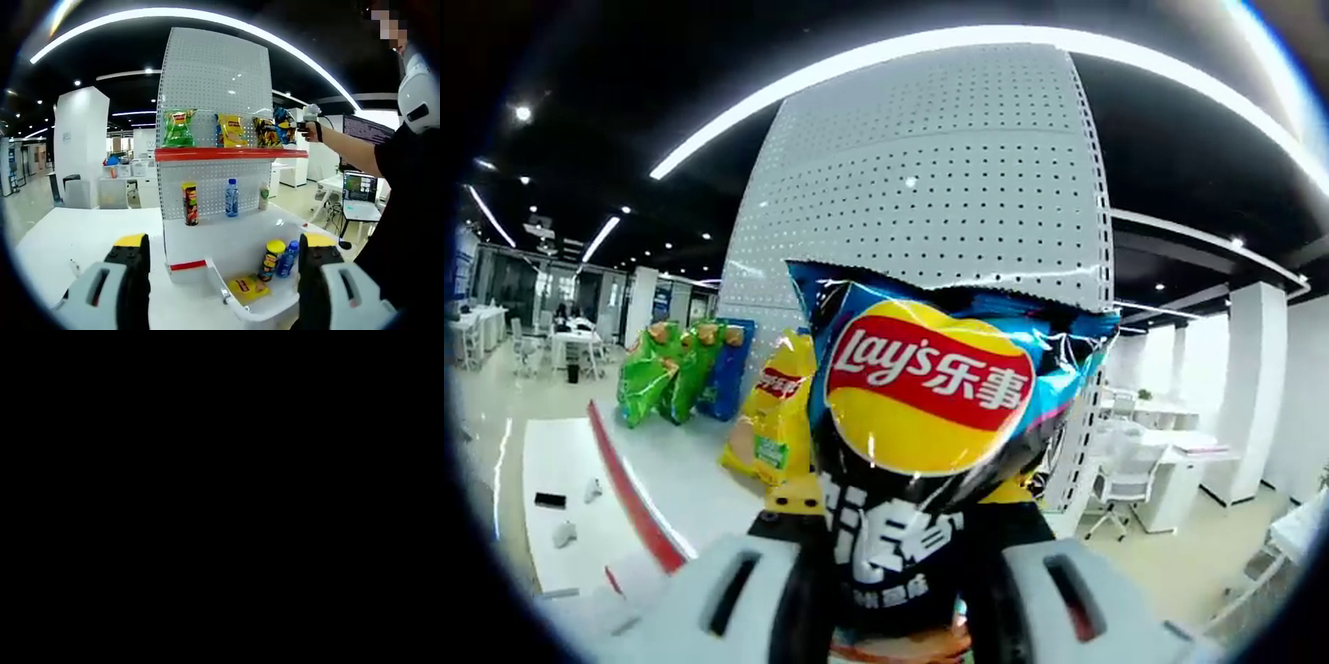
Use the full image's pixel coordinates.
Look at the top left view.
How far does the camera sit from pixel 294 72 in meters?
2.313

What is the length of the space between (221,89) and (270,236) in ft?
2.565

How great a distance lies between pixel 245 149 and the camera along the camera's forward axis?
51.4cm

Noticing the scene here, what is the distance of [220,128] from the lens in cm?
70.8

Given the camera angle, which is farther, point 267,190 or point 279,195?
point 279,195

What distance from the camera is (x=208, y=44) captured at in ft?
2.153

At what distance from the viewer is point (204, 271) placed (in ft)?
1.371

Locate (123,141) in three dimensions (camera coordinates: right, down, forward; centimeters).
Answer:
(-425.0, -103.5, 492.6)

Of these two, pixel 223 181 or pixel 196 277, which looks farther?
pixel 223 181

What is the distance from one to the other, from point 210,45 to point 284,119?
648mm

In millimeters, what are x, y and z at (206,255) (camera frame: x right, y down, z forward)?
(-57, 283, 392)

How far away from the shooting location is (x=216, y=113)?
748 millimetres

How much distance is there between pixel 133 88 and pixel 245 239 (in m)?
3.930

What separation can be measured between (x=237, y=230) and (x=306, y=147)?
177.99 inches

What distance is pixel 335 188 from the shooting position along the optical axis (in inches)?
70.49

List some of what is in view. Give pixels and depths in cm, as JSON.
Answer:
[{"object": "green bag", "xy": [177, 128], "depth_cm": 46.4}, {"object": "blue bottle", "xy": [285, 257], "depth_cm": 43.8}, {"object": "yellow-lidded can", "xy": [270, 259], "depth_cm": 42.8}, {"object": "yellow chip bag", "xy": [245, 289], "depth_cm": 37.5}, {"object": "crisp can", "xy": [189, 202], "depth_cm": 63.5}, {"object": "dark bag", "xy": [265, 132], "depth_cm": 73.5}]

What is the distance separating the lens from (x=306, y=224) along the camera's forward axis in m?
0.637

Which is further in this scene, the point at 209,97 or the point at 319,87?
the point at 319,87
